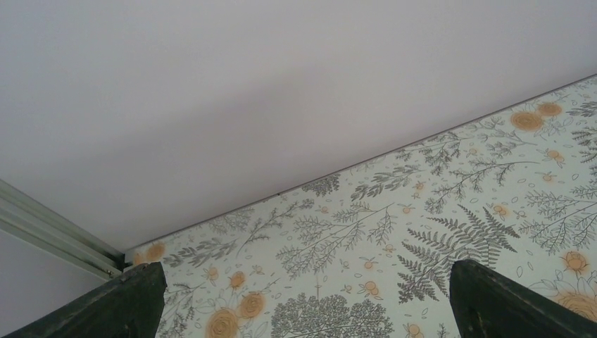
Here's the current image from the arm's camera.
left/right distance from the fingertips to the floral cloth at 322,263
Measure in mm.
23 mm right.
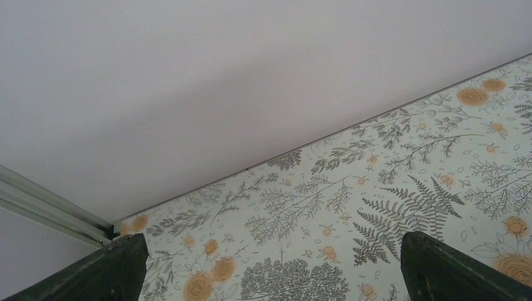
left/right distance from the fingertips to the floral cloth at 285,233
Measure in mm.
20 mm right.
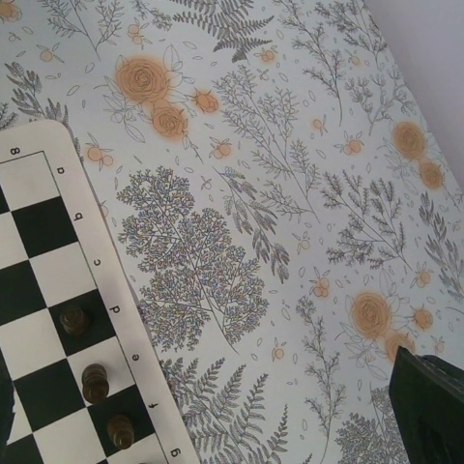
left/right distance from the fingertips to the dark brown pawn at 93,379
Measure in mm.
75 mm left.
